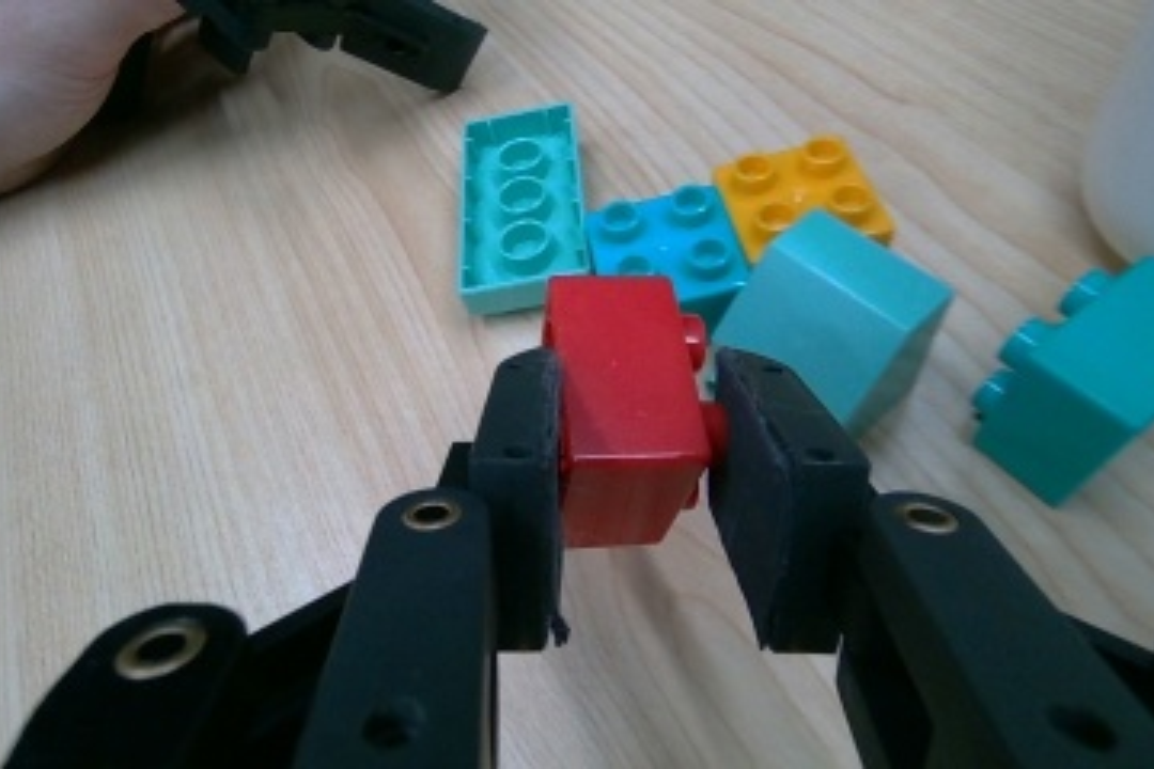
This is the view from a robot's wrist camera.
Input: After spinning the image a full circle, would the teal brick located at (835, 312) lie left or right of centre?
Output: right
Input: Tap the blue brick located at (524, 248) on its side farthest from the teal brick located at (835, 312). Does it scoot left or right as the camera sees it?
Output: right
